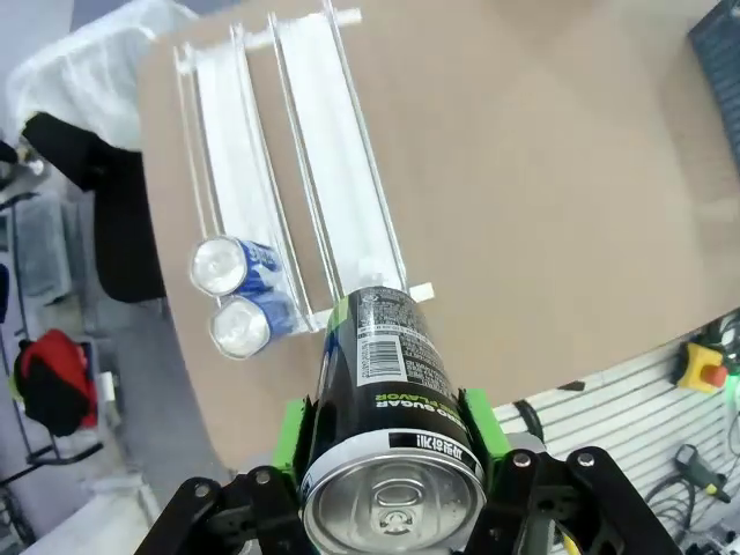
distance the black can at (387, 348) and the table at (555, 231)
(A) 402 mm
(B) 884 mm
A
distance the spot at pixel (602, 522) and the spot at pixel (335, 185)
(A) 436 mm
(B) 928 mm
A
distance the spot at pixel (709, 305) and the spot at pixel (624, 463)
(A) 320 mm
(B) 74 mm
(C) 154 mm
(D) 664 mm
A
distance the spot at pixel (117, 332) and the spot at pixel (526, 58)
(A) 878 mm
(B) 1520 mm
B
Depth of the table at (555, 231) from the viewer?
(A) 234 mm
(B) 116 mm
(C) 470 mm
C
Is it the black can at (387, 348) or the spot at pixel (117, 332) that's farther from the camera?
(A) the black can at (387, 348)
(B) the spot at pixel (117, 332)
B
